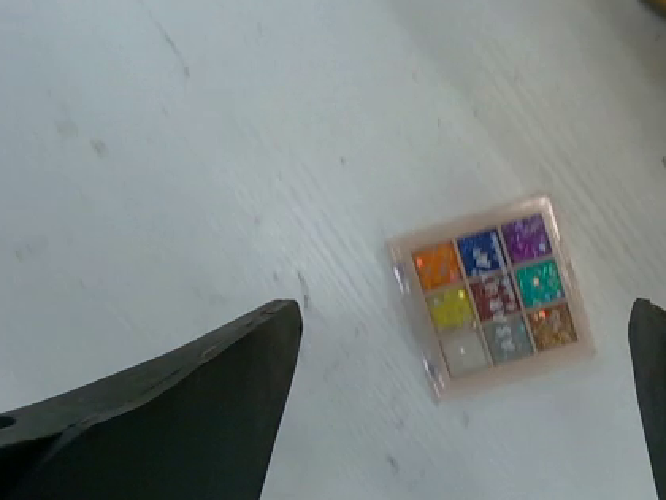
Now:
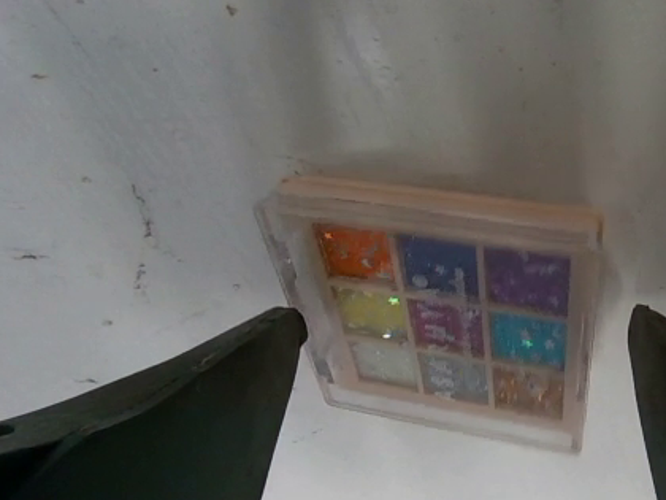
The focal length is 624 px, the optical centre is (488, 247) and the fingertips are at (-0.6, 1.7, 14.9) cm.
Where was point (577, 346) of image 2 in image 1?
[564, 270]
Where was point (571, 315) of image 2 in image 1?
[554, 250]
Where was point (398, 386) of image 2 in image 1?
[477, 370]
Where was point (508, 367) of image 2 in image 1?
[534, 312]
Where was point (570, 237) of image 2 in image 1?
[535, 201]
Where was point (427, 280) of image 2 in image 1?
[476, 265]
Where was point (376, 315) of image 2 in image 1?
[453, 311]
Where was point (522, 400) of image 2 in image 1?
[551, 340]
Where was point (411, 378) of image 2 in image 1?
[483, 358]
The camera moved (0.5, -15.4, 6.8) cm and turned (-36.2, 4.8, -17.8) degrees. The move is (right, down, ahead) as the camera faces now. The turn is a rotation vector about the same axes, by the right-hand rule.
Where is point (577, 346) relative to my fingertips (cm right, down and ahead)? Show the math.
Match in image 1: (564, 270)
Lens distortion: small
With the camera's turn undone = (564, 270) rotated by (36.2, -4.8, 17.8) degrees = (577, -146)
Shift in y = -146 - 346 = -492 px
Pixels from centre = -146 - 247 = -393 px
Depth = (focal length * move down - pixels from centre * move ahead) / shift = (624 * (-15.4) - (-393) * 6.8) / (-492) = (-9609.6 - (-2672.4)) / (-492) = -6937.2 / (-492) = 14.1 cm
Right of the camera = (x - centre x) * depth / focal length = (577 - 488) * 14.1 / 624 = 2.0 cm
Down from the camera = (y - centre y) * depth / focal length = (346 - 247) * 14.1 / 624 = 2.2 cm
Offset = (right, down, depth) - fingertips = (2.0, 2.2, 14.1) - (-0.6, 1.7, 14.9) = (2.6, 0.5, -0.8) cm
Between the fingers? maybe
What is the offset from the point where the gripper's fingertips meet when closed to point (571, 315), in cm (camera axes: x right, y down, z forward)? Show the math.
Match in image 1: (554, 250)
Lens distortion: small
With the camera's turn undone = (554, 250) rotated by (36.2, -4.8, 17.8) degrees = (576, -177)
Shift in y = -177 - 315 = -492 px
Pixels from centre = -177 - 247 = -424 px
Depth = (focal length * move down - pixels from centre * move ahead) / shift = (624 * (-15.4) - (-424) * 6.8) / (-492) = (-9609.6 - (-2883.2)) / (-492) = -6726.4 / (-492) = 13.7 cm
Right of the camera = (x - centre x) * depth / focal length = (571 - 488) * 13.7 / 624 = 1.8 cm
Down from the camera = (y - centre y) * depth / focal length = (315 - 247) * 13.7 / 624 = 1.5 cm
Offset = (right, down, depth) - fingertips = (1.8, 1.5, 13.7) - (-0.6, 1.7, 14.9) = (2.4, -0.2, -1.2) cm
Between the fingers? maybe
